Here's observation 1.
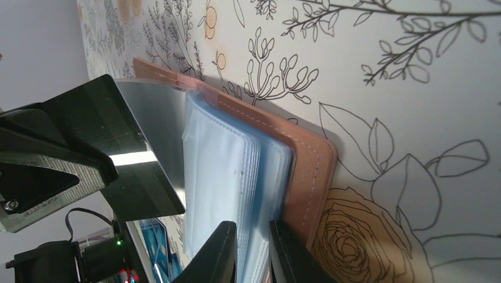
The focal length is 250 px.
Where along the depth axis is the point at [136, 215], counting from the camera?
15.9cm

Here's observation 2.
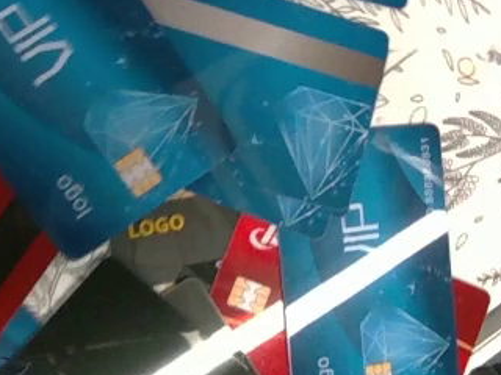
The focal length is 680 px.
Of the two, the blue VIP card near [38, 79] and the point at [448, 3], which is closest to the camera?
The blue VIP card near [38, 79]

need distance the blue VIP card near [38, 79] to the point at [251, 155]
6.0cm

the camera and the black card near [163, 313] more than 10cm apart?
Yes

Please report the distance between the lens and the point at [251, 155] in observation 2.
18.9cm

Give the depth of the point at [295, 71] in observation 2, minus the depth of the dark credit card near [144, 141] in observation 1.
5.2cm

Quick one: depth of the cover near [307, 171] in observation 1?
8.0cm

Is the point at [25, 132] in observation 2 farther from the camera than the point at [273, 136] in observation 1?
Yes

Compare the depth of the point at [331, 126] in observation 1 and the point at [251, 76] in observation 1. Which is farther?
The point at [251, 76] in observation 1

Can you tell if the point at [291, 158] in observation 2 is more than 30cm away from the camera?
No

